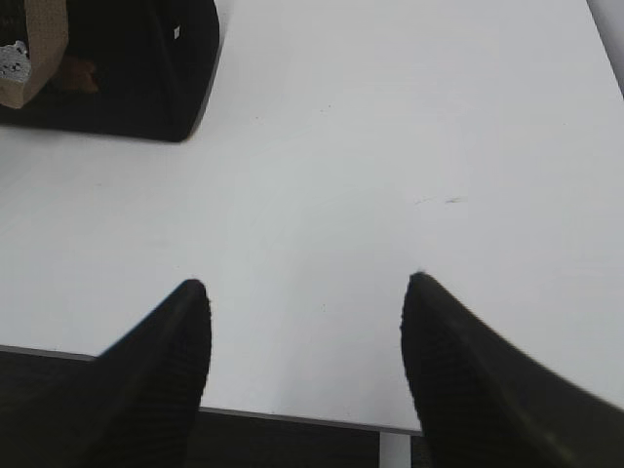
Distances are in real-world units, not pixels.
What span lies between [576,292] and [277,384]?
0.228 meters

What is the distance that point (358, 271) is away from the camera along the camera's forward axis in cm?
35.8

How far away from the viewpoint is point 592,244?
0.379 m

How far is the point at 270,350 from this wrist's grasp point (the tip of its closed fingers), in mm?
214

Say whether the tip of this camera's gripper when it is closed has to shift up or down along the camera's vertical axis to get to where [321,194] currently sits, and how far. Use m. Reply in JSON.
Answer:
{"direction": "up", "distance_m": 0.044}

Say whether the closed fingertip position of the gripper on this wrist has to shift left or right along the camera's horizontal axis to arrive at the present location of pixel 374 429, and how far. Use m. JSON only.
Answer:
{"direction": "right", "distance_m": 0.039}

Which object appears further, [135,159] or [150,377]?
[135,159]

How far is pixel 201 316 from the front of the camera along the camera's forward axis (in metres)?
0.108

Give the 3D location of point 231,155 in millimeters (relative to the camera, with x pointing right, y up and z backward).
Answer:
(-72, 53, -416)

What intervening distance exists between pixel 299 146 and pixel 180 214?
0.120 m

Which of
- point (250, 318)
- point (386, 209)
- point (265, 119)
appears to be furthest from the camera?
point (265, 119)

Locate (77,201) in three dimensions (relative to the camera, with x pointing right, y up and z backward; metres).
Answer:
(-0.189, 0.012, -0.384)

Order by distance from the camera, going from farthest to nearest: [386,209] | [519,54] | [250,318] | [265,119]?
[519,54], [265,119], [386,209], [250,318]

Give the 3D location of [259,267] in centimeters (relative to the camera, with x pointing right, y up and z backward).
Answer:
(-4.1, -3.8, -35.7)

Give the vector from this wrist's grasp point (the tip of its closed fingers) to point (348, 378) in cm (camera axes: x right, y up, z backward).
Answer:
(2.4, -8.1, -19.4)

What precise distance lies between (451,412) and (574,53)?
1.739 feet

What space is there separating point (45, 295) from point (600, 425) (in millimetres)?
359

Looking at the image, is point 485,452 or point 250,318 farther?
point 250,318

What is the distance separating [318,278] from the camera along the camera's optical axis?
35.4 centimetres

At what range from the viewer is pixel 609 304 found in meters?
0.351

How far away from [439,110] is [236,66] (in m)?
0.204

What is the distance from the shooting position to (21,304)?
0.336m

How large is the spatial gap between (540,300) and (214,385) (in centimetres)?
23.8

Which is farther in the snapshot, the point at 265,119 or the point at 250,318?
the point at 265,119

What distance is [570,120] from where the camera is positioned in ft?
1.488

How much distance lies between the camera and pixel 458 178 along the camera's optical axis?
41.1cm

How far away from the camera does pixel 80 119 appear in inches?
15.90
